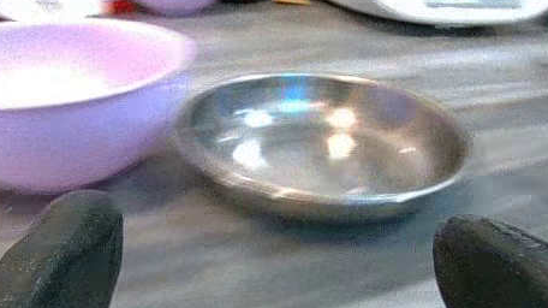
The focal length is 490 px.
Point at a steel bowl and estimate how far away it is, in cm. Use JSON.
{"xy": [321, 141], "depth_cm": 30.7}
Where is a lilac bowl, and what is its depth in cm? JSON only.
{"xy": [31, 92], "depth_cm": 29.7}
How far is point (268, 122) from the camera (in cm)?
31.2
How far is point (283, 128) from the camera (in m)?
0.312
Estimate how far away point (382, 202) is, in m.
0.214
